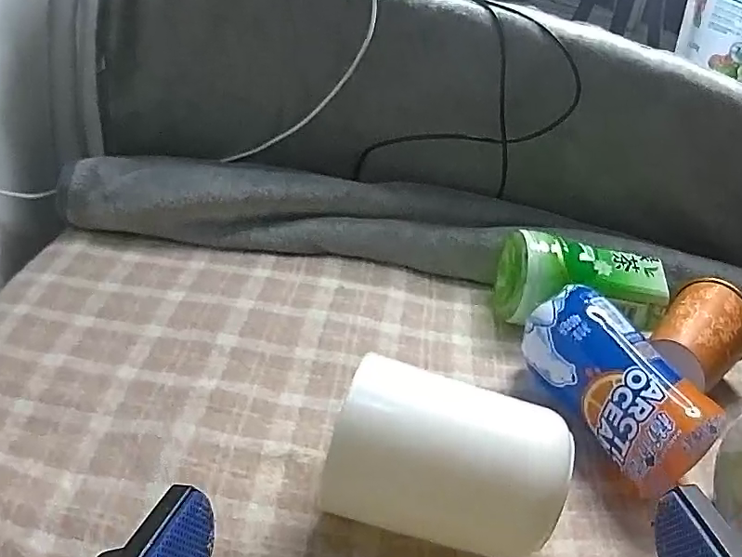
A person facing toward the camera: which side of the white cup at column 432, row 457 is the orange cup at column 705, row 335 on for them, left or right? Left.
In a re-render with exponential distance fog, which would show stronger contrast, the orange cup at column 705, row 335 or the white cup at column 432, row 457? The white cup.
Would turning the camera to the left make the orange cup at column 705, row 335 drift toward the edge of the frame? Yes.
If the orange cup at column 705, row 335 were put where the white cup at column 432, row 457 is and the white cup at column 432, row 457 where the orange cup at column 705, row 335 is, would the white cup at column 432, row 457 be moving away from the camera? Yes.
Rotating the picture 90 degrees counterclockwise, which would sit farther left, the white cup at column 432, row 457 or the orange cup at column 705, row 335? The orange cup.
